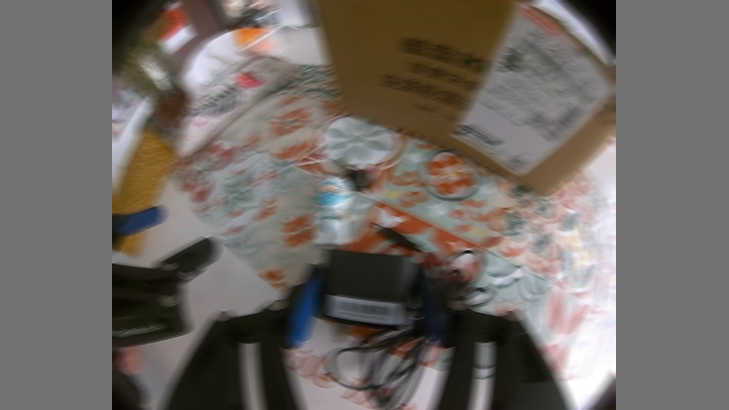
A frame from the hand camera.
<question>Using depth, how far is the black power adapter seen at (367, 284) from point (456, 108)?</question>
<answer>approximately 134mm</answer>
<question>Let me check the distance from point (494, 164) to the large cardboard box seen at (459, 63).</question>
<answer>approximately 98mm</answer>
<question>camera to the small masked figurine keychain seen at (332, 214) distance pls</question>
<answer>approximately 133mm</answer>
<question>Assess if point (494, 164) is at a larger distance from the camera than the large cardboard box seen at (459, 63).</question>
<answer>yes</answer>
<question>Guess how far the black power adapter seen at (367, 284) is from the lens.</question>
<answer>approximately 97mm</answer>
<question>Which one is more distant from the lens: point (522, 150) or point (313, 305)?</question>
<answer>point (522, 150)</answer>
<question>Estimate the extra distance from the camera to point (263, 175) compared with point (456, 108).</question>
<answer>approximately 60mm</answer>
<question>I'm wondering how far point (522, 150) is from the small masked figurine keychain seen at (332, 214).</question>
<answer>approximately 158mm</answer>
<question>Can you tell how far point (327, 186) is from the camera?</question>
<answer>approximately 133mm</answer>
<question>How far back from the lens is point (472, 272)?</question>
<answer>approximately 127mm</answer>
